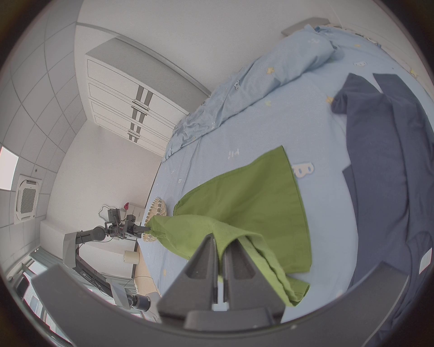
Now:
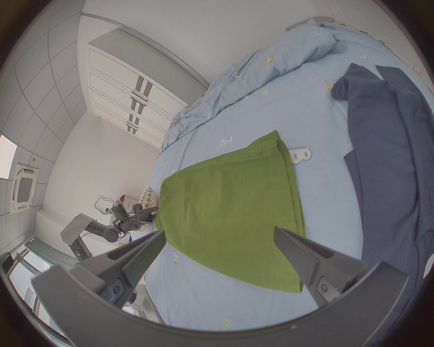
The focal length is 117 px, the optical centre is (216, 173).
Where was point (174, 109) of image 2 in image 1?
[175, 117]
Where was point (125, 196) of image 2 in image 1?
[129, 203]
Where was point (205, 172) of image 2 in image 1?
[216, 186]
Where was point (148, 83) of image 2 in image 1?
[149, 92]
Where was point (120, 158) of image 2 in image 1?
[123, 166]
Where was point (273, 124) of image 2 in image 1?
[278, 138]
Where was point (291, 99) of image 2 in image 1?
[293, 112]
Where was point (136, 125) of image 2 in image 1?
[138, 133]
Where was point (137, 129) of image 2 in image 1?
[139, 137]
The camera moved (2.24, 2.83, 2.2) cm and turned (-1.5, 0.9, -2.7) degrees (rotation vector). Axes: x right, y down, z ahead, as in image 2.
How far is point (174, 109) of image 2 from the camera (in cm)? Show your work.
In image 1: (175, 117)
Lens distortion: too large to triangulate
Depth ≈ 127.1 cm
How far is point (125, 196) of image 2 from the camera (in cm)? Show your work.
In image 1: (129, 203)
Lens distortion: too large to triangulate
Depth ≈ 266.2 cm
